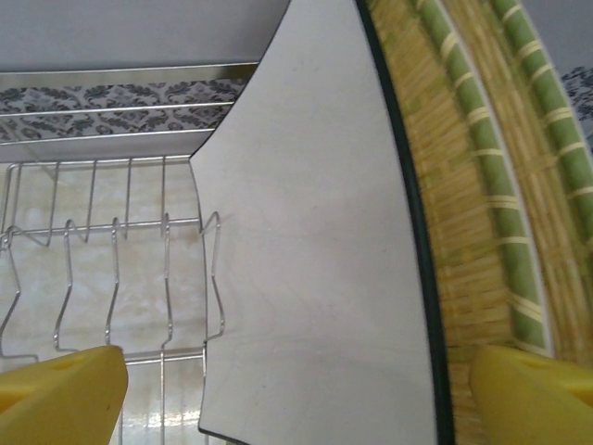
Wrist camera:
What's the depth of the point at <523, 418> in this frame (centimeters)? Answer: 7.4 centimeters
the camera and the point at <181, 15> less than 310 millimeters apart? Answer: yes
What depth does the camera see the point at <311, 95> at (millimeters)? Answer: 165 millimeters
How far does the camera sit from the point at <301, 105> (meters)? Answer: 0.174 meters
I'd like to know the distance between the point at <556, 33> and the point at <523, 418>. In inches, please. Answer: 10.9 inches
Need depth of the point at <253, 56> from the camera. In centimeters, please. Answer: 24.6 centimeters
